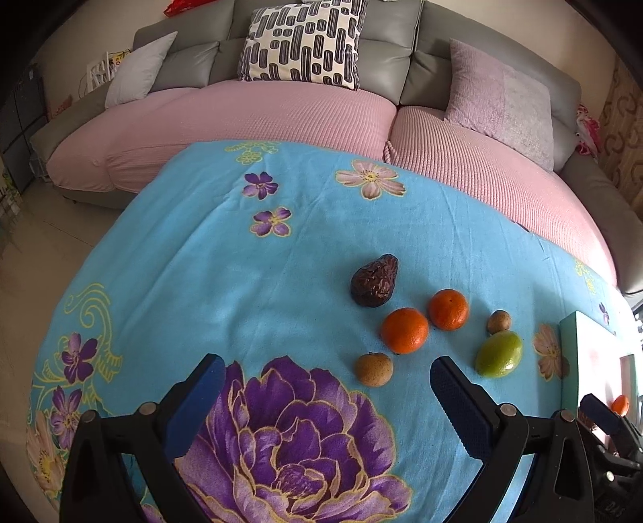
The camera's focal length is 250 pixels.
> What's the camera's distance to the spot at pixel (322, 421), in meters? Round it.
0.15
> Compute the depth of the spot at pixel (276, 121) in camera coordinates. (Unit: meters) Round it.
0.40
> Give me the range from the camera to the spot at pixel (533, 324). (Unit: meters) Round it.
0.21
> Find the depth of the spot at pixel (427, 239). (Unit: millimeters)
248
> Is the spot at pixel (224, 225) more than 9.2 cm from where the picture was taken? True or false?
True.
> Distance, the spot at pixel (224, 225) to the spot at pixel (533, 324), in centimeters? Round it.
35
